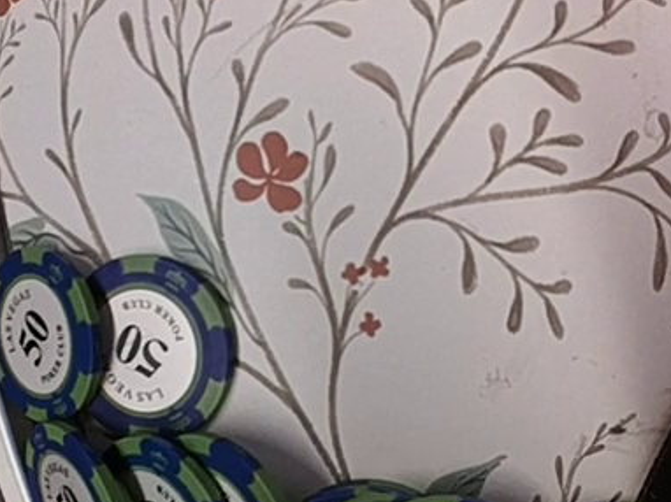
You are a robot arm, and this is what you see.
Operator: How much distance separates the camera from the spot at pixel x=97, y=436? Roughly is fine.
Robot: Approx. 12 centimeters.
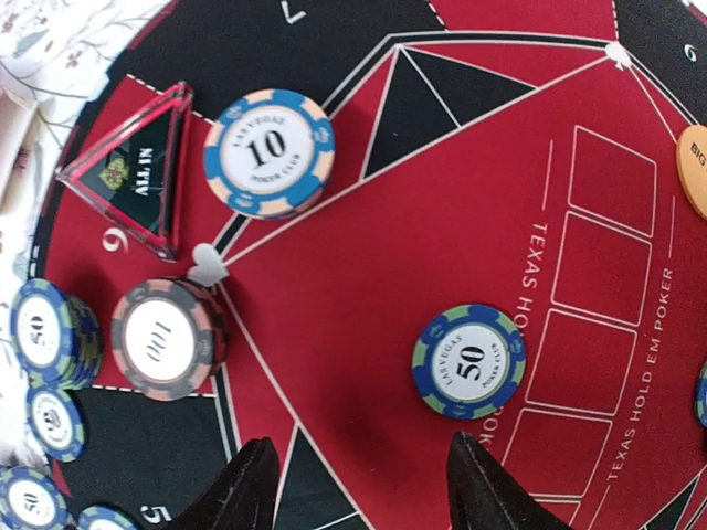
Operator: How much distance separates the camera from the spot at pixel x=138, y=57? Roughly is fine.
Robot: Approx. 13 centimeters.
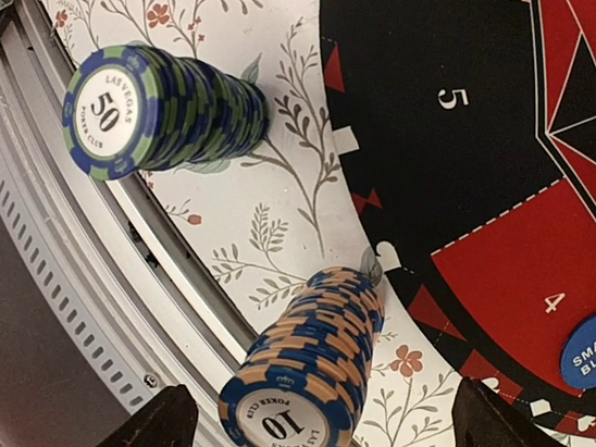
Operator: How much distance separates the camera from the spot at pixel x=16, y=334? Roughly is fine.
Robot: Approx. 26 centimeters.
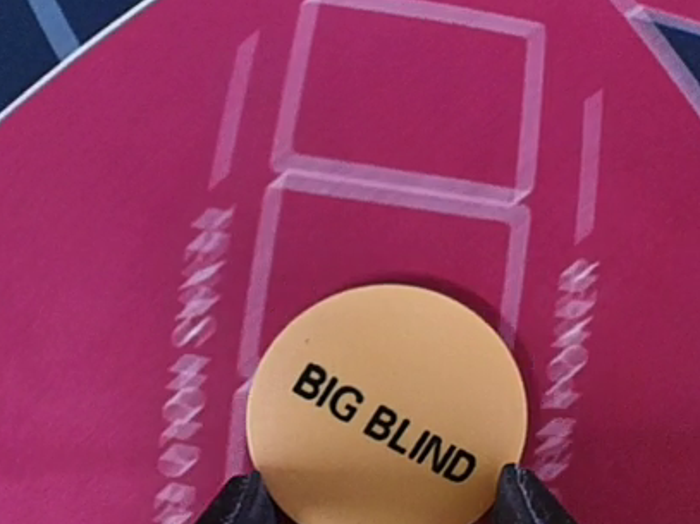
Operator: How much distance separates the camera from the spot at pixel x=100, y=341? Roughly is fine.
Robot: Approx. 10 centimeters.
